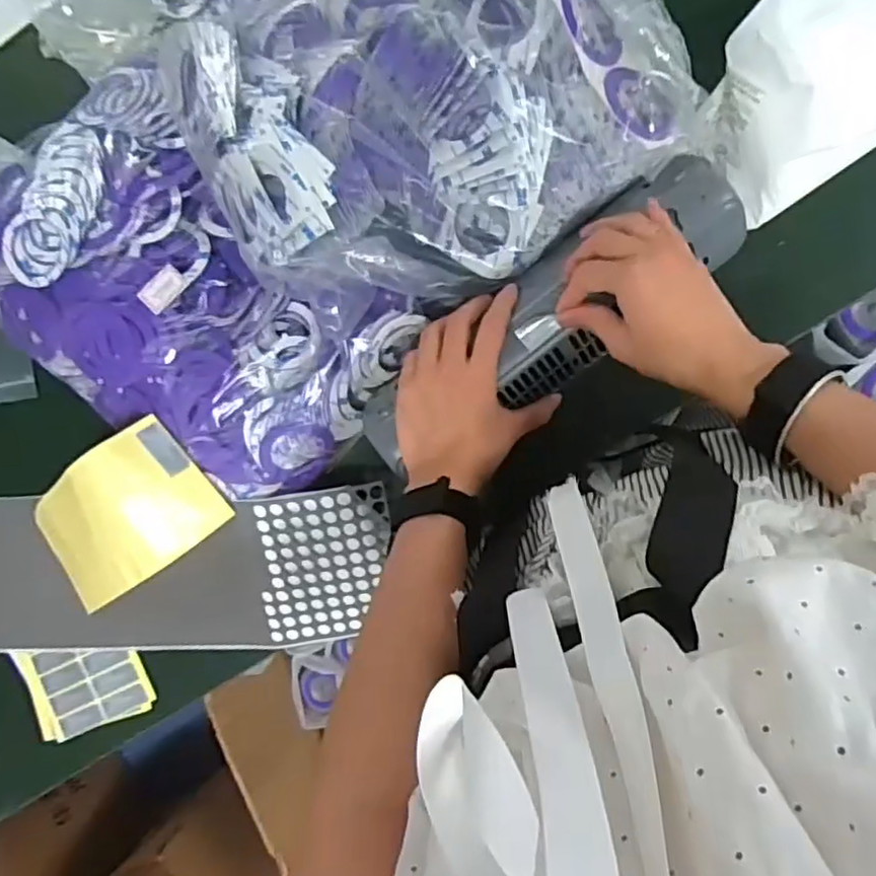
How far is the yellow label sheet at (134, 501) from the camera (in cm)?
55.6
